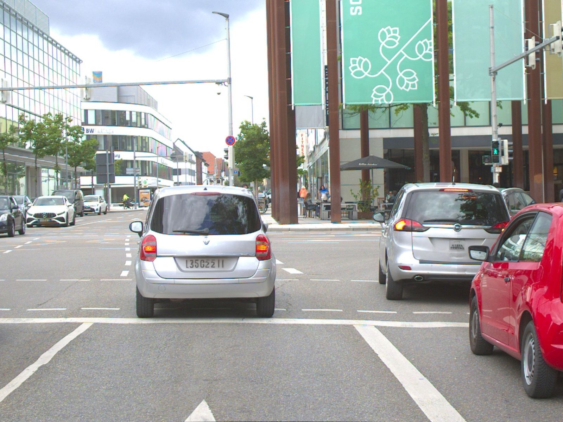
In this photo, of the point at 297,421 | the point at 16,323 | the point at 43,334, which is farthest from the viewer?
the point at 16,323

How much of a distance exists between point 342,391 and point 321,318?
5.41 m

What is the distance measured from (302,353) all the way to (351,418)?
3125mm

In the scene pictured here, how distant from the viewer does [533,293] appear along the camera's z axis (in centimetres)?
924

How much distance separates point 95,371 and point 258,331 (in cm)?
317

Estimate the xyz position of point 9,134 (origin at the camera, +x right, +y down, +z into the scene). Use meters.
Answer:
(-17.54, -4.90, 77.65)

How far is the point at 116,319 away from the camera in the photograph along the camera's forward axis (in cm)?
1436

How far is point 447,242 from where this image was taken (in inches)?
641

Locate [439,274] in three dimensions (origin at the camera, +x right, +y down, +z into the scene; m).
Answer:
(2.12, 0.84, 16.17)

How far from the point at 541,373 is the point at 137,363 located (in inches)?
144

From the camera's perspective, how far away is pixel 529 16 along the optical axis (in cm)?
4765

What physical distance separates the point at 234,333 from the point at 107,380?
3.16 metres

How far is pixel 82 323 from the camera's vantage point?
545 inches

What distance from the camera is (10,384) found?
944cm

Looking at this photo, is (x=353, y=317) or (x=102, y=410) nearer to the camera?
(x=102, y=410)

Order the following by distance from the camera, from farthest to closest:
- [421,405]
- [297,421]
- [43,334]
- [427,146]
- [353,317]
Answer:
[427,146], [353,317], [43,334], [421,405], [297,421]

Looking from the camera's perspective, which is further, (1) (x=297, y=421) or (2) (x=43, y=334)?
(2) (x=43, y=334)

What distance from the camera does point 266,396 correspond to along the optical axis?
902cm

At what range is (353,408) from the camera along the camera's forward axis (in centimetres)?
860

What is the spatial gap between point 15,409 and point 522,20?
4190 centimetres

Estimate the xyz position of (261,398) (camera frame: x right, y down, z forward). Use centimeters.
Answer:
(-15, 140, 902)

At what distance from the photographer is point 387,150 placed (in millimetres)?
64582
